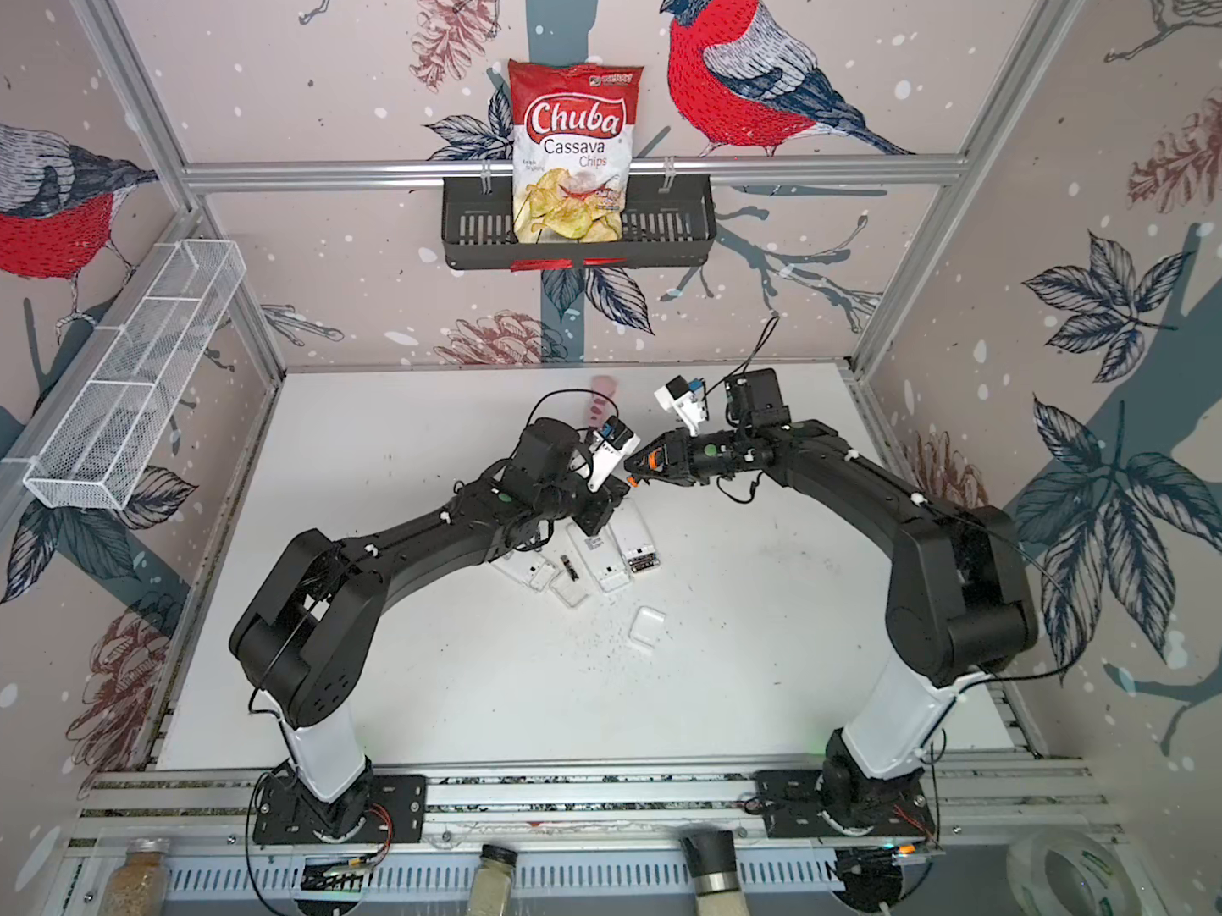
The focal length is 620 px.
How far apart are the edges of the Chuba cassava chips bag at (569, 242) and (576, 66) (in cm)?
23.3
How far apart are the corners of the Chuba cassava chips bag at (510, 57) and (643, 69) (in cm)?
18.4
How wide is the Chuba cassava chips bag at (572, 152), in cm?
16.9
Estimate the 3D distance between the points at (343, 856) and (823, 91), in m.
1.190
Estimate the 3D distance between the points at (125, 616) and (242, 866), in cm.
35.5
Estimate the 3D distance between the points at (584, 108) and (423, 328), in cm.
53.7
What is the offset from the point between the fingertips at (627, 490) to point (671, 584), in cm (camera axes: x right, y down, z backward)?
7.6, 15.1, -7.1
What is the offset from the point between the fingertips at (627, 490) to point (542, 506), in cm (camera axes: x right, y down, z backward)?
-12.1, 0.3, 13.9
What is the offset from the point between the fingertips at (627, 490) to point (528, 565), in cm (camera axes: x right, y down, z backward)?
-14.0, 12.5, -8.2
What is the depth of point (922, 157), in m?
0.949
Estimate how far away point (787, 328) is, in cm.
122.0
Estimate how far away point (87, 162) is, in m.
0.786
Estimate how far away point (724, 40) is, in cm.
84.6
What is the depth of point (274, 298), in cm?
114.5
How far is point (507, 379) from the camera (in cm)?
126.5
